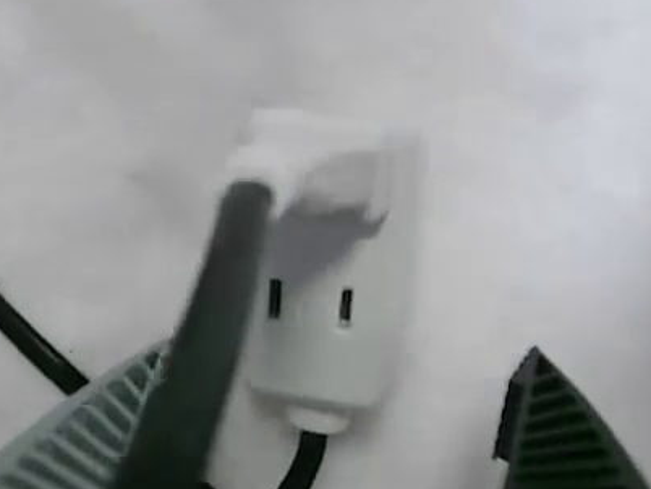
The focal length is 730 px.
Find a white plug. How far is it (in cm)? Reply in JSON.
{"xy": [324, 332], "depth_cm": 13.6}
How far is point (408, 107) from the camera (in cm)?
13.4
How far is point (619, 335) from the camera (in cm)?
13.9
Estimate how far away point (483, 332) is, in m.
0.141
